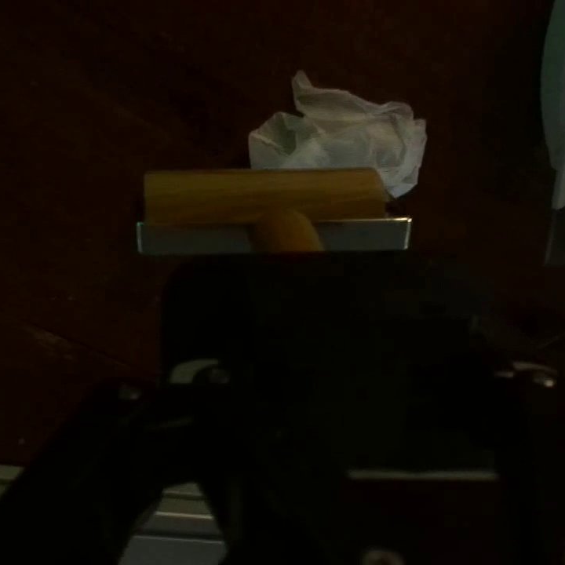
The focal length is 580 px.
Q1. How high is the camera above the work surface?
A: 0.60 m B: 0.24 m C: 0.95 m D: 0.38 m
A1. D

